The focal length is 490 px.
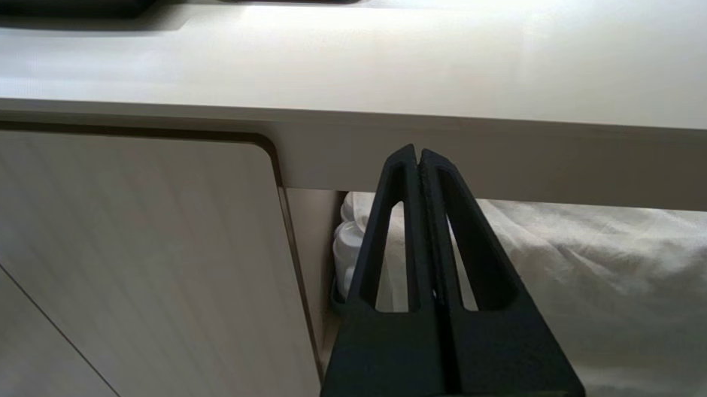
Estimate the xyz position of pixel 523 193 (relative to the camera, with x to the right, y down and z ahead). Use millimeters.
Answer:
(165, -5, 465)

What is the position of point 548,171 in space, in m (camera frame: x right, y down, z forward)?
(0.180, -0.025, 0.441)

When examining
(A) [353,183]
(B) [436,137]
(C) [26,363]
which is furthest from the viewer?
(C) [26,363]

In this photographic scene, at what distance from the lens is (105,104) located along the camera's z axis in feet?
1.49

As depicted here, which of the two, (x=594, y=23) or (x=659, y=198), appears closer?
(x=659, y=198)

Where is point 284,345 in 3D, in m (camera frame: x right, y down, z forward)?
(-0.100, 0.216, 0.733)

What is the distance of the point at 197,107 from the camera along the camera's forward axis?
0.44 m

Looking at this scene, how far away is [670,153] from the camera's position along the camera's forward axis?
0.41 metres

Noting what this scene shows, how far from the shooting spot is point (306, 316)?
26.64 inches

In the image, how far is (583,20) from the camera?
0.53 meters

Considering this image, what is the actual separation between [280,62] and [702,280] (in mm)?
657

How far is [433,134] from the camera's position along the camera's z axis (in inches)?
16.88

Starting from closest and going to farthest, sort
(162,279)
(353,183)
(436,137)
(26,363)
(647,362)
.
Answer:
(436,137) < (353,183) < (162,279) < (647,362) < (26,363)

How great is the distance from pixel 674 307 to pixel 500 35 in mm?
497

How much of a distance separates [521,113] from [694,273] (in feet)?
1.55

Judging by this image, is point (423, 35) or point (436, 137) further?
point (423, 35)

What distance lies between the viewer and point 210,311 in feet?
2.25

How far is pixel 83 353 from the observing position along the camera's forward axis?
0.85 meters

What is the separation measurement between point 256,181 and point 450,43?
0.806 ft

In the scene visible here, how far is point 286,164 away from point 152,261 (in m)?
0.25

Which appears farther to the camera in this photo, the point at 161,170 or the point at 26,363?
the point at 26,363

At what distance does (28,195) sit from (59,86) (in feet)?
0.51

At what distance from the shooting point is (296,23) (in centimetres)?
55.3
